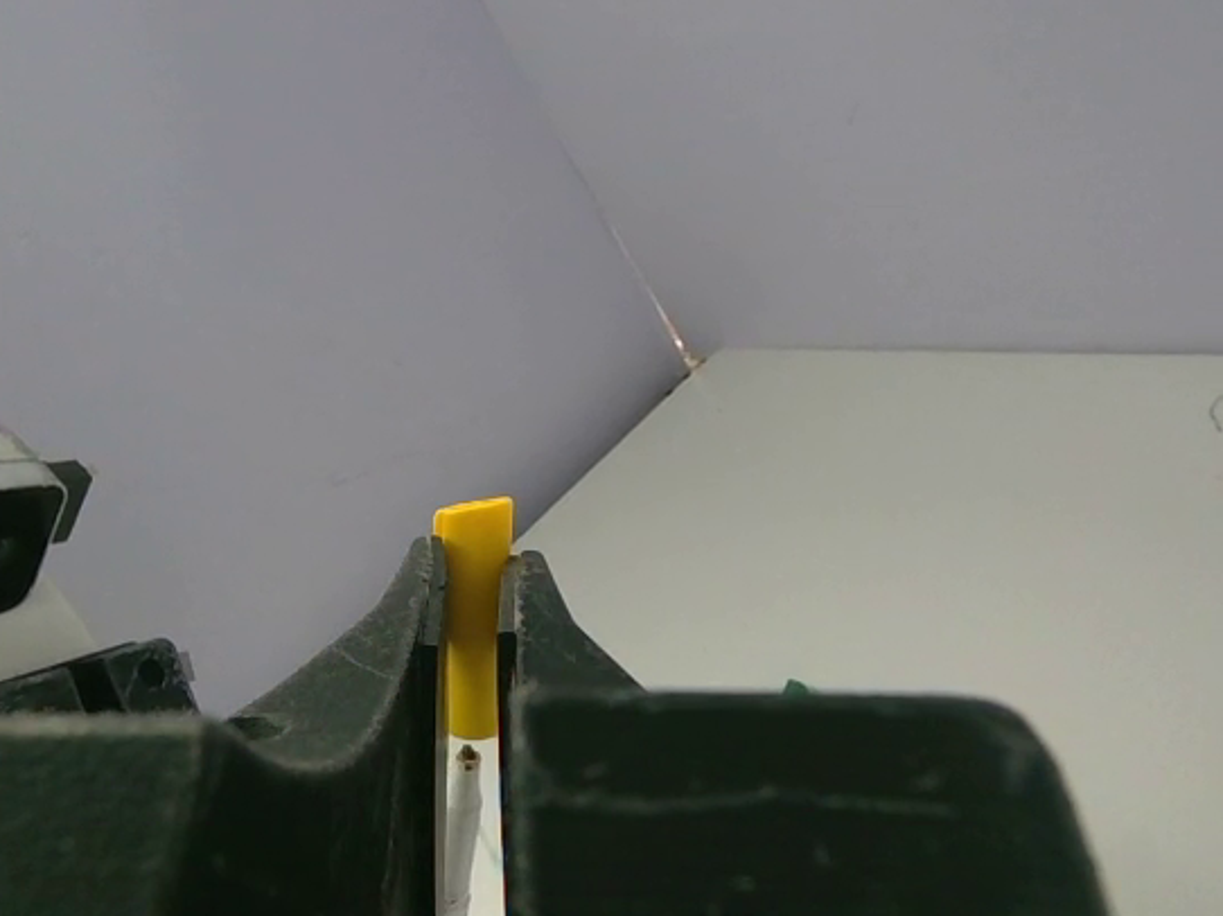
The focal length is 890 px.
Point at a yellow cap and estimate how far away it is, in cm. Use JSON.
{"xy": [474, 531], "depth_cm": 14.5}
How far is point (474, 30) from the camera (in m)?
0.823
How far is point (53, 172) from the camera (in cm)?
65.8
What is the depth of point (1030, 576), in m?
0.499
